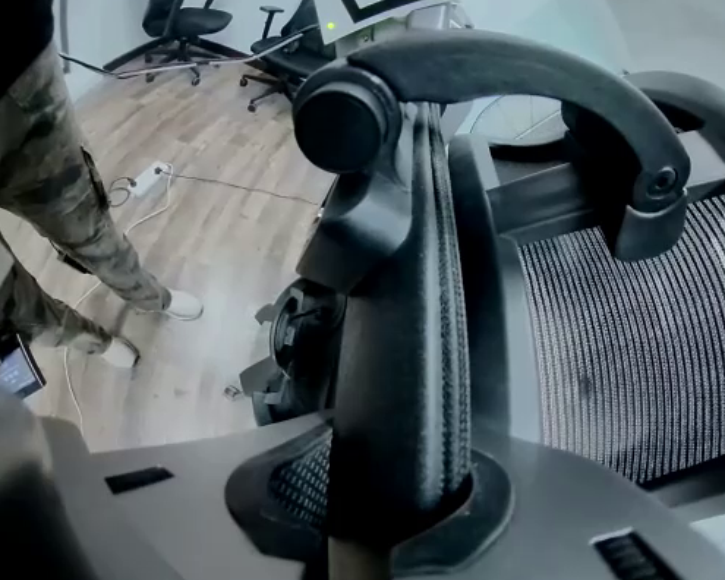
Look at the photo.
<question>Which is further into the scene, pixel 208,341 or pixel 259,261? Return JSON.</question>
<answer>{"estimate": "pixel 259,261"}</answer>
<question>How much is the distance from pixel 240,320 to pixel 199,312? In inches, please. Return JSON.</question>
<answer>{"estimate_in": 7.1}</answer>
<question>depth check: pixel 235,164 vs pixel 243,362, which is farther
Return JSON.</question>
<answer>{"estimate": "pixel 235,164"}</answer>
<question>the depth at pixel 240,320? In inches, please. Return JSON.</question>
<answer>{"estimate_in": 35.8}</answer>
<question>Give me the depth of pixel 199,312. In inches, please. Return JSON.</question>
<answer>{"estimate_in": 32.4}</answer>
